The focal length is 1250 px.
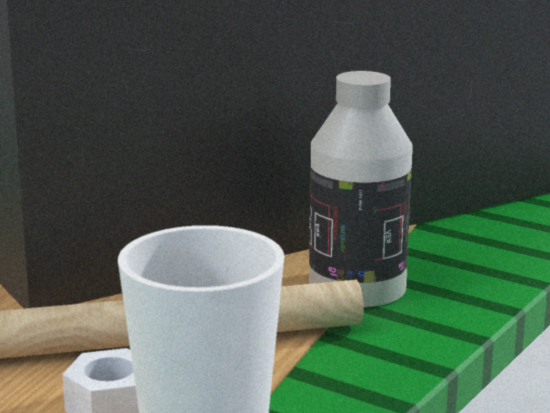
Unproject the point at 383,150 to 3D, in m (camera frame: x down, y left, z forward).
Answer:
(-0.031, -0.059, 0.683)

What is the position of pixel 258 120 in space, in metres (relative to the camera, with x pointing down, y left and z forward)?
(-0.051, 0.010, 0.740)

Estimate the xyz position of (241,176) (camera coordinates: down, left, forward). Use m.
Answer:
(-0.018, 0.020, 0.746)

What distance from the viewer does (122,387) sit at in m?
0.582

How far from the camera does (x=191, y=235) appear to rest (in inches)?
20.43

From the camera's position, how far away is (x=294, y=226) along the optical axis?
0.778m

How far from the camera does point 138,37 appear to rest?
682mm

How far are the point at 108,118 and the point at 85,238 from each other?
70mm

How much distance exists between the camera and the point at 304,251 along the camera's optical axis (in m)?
0.787

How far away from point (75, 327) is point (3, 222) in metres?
0.101

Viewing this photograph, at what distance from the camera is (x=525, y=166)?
86.8 cm

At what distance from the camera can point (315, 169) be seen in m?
0.699

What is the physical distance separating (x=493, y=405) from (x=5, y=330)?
1422mm

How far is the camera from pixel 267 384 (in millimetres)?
500

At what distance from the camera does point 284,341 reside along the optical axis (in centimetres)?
67.1
